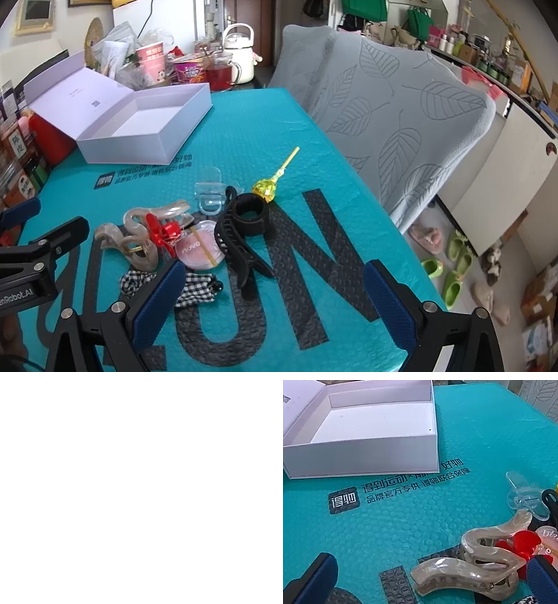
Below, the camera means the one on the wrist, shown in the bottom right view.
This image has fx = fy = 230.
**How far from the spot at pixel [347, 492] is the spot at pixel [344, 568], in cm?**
approximately 10.5 centimetres

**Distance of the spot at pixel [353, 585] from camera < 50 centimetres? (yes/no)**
yes

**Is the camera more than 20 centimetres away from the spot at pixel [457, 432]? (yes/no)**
yes

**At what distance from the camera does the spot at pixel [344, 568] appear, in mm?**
approximately 206 millimetres

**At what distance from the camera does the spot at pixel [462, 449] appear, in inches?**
approximately 13.0 inches

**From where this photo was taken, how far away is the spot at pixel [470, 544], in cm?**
approximately 18.1 centimetres

